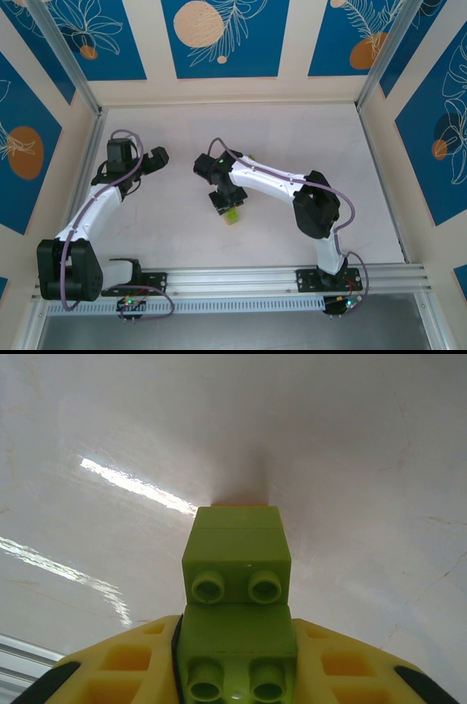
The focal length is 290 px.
sensor-to-green block at pixel (235, 566) distance (centimetres): 8.4
the surface at (288, 566) observed depth (centimetres): 8.4
depth of the surface at (234, 672) (centimetres): 7.6
estimated 3D distance, the green block at pixel (235, 566) to the surface at (101, 656) (centimetres): 4.1
Euclidean distance the surface at (133, 653) to the surface at (234, 672) (centimetres): 2.7
real distance the surface at (288, 566) to the surface at (200, 373) (centimetres): 9.5
the surface at (133, 653)/the surface at (200, 373) closer to camera: surface at (133, 653)
the surface at (126, 406) distance from the surface at (361, 426) (centimetres): 11.1
